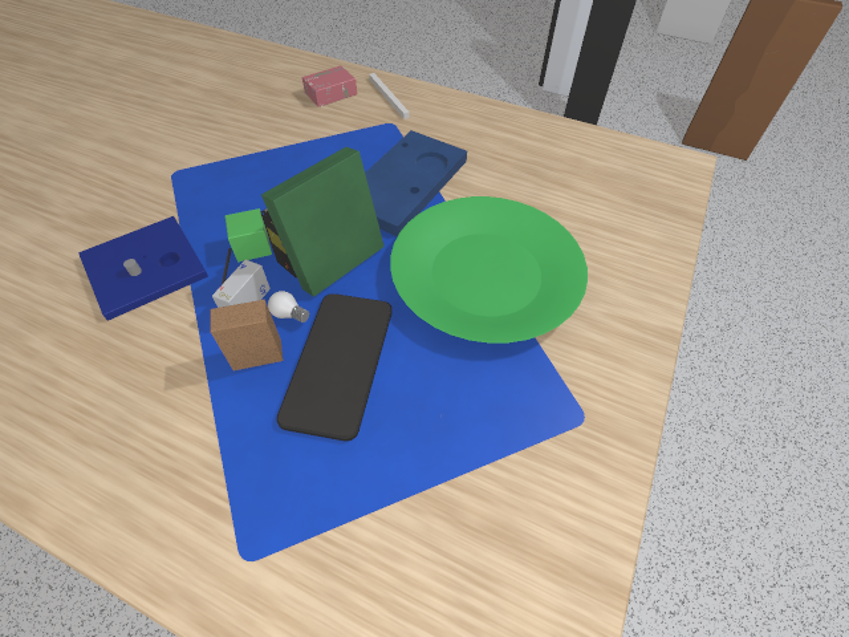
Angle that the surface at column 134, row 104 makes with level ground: 0 deg
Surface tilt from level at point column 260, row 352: 90 deg
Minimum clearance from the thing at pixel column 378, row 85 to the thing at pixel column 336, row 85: 3.6 centimetres
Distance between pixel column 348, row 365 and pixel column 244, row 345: 9.8 centimetres
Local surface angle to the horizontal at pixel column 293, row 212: 77 deg
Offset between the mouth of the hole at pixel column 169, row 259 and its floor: 0.9 centimetres
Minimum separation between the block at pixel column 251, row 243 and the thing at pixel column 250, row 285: 3.7 centimetres
